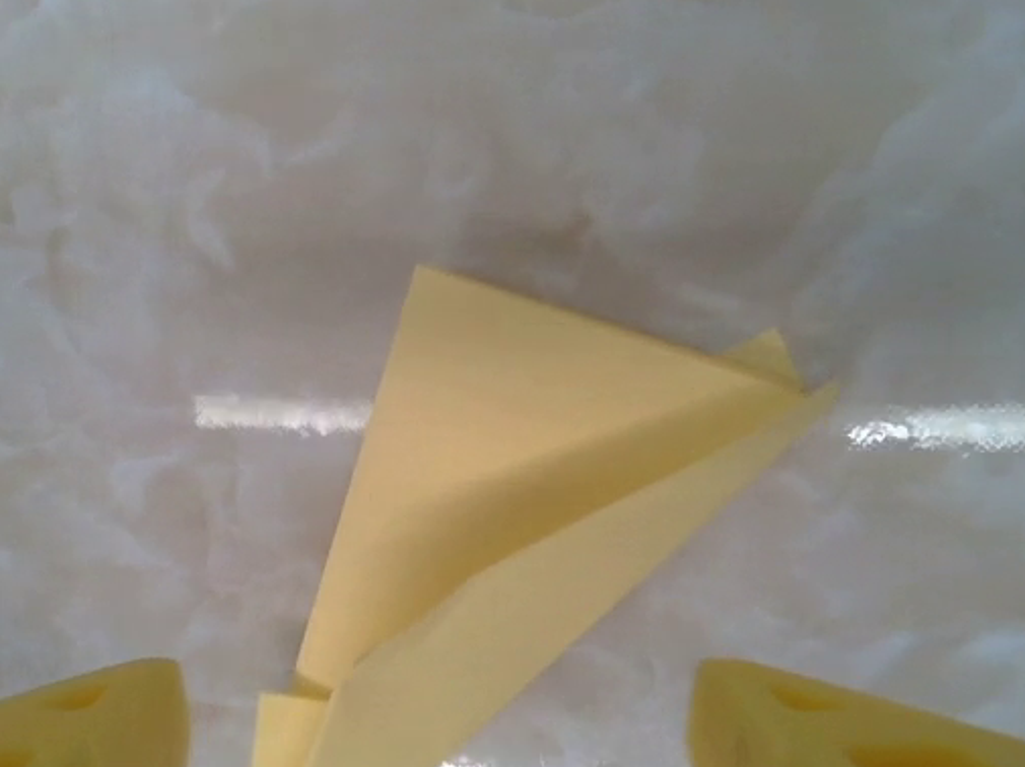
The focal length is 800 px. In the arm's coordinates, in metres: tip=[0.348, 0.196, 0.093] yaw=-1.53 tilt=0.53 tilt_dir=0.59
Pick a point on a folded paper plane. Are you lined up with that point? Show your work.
Folded paper plane: at (496, 490)
Spot straight below the gripper: (550, 556)
Offset right in the picture ≈ -0.011 m
Offset up in the picture ≈ 0.013 m
Picture right, in the arm's axes = (cos(yaw), sin(yaw)) = (cos(-1.53), sin(-1.53)) = (0.041, -0.999)
Picture up, in the arm's axes = (-sin(yaw), cos(yaw)) = (0.999, 0.041)
Move = offset right * picture right + offset up * picture up = -0.011 * (0.041, -0.999) + 0.013 * (0.999, 0.041) = (0.013, 0.012) m
Target = tip + move = (0.348, 0.196) + (0.013, 0.012) = (0.361, 0.208) m
Distance to move = sqrt(0.013^2 + 0.012^2) = 0.018 m
Lined up (within 0.02 m)? 0.018 < 0.02, so yes
